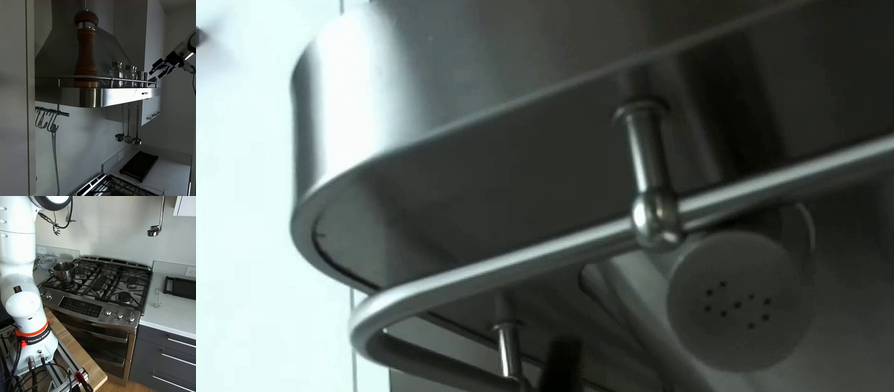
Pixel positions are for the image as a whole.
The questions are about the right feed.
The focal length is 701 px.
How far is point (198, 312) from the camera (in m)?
0.407
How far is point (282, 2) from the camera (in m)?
0.460
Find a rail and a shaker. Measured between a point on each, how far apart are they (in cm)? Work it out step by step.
Rail: pixel (879, 151), depth ≈ 15.3 cm
Shaker: pixel (738, 301), depth ≈ 17.0 cm
Gap across the image ≈ 4.4 cm
Depth gap = 17.0 - 15.3 = 1.7 cm
Straight-line distance = √(gap across the image² + depth gap²) = √(4.4² + 1.7²) = 4.7 cm
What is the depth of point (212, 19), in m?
0.480
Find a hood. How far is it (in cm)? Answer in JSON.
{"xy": [452, 85], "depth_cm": 17.4}
